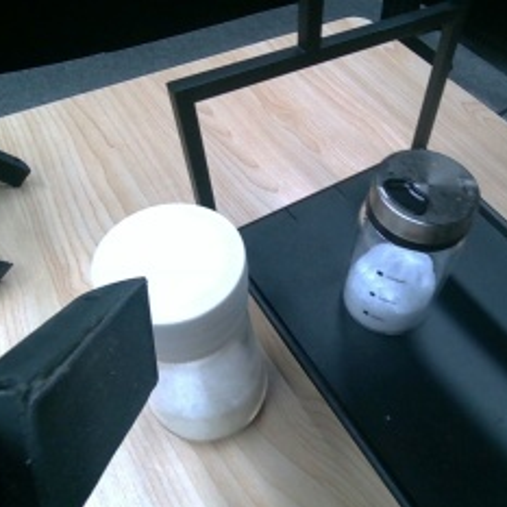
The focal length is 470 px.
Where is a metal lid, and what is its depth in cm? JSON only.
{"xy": [423, 196], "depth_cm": 23.0}
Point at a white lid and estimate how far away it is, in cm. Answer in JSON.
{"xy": [177, 244], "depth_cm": 17.7}
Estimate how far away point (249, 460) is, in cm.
27.0
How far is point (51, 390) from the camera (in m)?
0.057
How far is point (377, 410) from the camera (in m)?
0.277
